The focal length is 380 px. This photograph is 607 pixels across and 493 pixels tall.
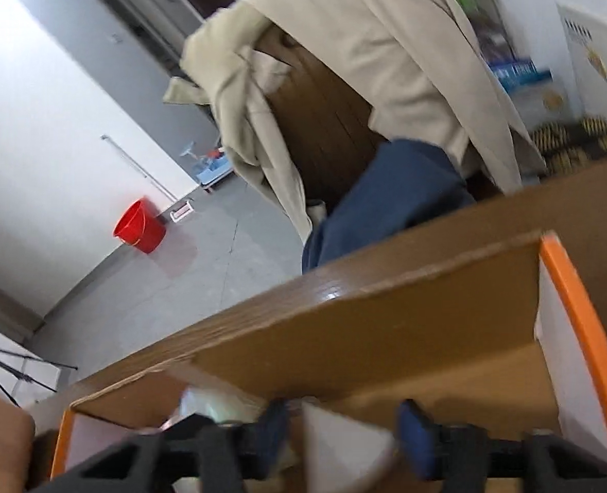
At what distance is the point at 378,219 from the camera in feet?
1.83

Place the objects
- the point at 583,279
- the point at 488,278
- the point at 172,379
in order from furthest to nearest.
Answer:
the point at 172,379
the point at 583,279
the point at 488,278

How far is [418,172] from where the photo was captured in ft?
1.81

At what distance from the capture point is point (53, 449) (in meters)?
0.37

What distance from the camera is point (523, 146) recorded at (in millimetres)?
667

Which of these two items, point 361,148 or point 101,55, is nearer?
point 361,148

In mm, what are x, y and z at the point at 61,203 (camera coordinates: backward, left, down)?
(-2568, 1892, -427)

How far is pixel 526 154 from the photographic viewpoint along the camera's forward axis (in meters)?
0.68

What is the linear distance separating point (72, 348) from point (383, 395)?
3.17 metres

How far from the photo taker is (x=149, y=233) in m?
2.55

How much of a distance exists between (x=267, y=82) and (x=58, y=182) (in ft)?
8.24

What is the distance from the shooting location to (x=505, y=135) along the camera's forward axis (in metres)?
0.59

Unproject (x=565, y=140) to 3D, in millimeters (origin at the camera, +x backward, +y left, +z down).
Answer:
(-782, -641, -303)

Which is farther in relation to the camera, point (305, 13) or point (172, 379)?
point (305, 13)

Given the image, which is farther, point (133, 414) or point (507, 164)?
point (507, 164)

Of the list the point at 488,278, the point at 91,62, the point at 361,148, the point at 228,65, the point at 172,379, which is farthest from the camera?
the point at 91,62

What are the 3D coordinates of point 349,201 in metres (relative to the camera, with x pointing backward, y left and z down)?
(-0.636, -0.076, -0.076)

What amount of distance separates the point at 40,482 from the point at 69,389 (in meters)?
0.14

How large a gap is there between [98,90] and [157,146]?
1.870 ft

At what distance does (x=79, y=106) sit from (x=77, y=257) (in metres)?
1.47

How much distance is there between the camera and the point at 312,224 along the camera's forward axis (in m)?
0.77

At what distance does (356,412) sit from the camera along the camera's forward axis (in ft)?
0.57
